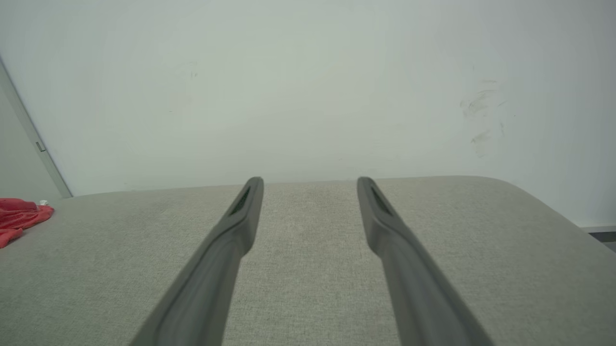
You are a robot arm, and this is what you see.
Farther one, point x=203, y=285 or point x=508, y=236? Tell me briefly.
That's point x=508, y=236.
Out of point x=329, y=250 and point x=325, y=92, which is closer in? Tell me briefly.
Point x=329, y=250 sits closer.
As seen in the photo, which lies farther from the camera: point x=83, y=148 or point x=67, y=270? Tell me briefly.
I think point x=83, y=148.
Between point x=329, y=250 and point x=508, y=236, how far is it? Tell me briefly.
roughly 23.9 centimeters
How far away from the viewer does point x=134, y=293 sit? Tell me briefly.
26.8 centimeters or so.
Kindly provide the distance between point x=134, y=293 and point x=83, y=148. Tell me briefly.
Straight line: 80.9 centimeters.
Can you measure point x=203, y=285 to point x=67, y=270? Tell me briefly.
The distance is about 41.1 centimeters.
